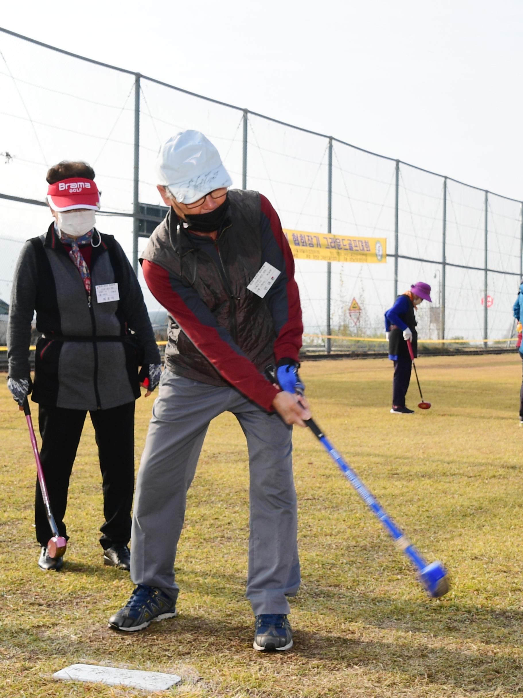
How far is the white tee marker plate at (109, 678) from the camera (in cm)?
288.7
